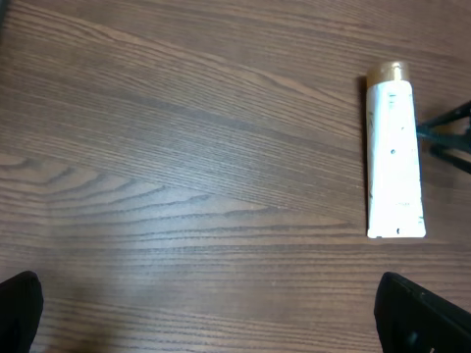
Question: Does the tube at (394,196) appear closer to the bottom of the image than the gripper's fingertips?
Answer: No.

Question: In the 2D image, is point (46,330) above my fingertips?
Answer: No.

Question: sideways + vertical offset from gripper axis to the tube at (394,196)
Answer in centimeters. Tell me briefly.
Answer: Move 22.1 centimeters right and 10.9 centimeters down.

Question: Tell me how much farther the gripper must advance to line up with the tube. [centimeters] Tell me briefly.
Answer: 24.9 centimeters forward.

